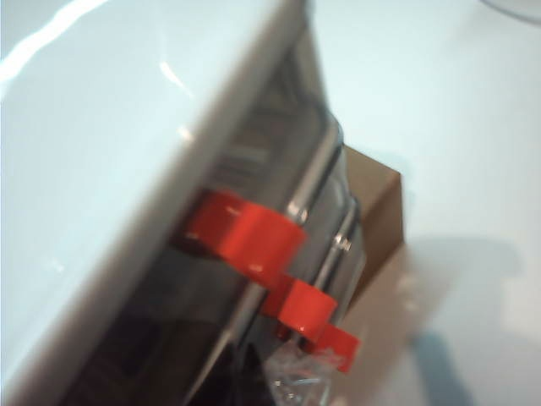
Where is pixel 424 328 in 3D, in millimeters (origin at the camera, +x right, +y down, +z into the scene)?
(104, 88, 273)

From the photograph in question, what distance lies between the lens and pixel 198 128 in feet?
0.263

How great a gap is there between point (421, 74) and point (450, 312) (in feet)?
0.810

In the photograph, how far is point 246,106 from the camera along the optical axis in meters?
0.087

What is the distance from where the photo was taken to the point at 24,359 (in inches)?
2.66

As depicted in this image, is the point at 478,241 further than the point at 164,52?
Yes

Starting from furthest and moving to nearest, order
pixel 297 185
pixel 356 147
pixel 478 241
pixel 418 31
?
pixel 418 31
pixel 356 147
pixel 478 241
pixel 297 185

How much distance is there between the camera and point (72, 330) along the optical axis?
0.233ft

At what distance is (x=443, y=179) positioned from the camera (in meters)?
0.329

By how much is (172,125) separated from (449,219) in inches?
11.04

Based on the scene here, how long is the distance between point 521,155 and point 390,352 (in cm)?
19.6

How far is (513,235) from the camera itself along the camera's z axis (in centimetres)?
28.9

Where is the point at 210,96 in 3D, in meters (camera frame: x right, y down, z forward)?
(-0.014, -0.023, 0.081)

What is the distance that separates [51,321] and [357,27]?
1.577 feet

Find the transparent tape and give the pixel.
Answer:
(297, 381)

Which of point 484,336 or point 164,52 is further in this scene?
point 484,336

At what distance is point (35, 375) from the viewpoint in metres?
0.069

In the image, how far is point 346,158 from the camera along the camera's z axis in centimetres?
25.2
